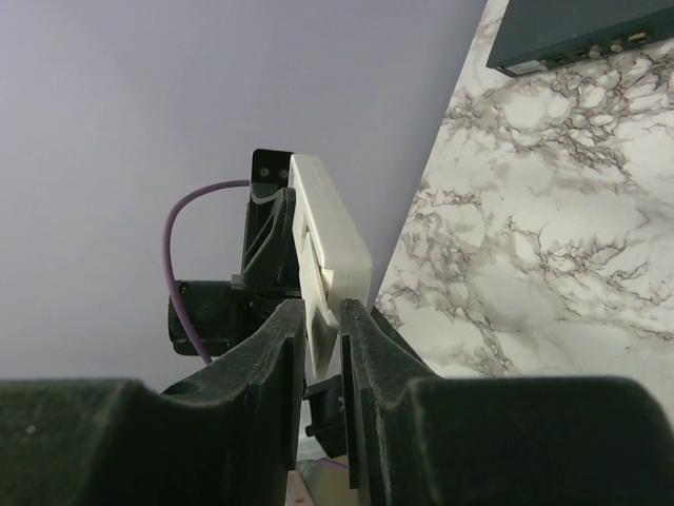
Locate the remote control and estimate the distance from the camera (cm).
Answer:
[335,249], 15.3 cm

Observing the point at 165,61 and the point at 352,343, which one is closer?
the point at 352,343

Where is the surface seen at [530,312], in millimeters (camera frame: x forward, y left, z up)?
(422, -195, -59)

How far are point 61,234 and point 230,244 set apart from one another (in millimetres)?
252

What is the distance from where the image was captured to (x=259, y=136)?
2.172ft

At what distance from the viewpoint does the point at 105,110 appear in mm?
592

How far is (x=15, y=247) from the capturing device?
0.614 m

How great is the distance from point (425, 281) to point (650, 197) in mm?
316

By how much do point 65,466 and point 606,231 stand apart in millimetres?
424

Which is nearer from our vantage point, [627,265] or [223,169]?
[627,265]

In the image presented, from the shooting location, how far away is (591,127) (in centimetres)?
40.8

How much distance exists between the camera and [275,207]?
26.6 centimetres

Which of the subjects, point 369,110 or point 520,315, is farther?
point 369,110

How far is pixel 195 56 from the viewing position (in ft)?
1.983

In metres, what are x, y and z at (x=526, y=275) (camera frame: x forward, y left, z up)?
(0.438, -0.198, -0.022)

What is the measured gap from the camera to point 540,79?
492 mm

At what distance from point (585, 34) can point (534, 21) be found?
0.091m

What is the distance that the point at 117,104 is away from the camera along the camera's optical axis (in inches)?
23.41
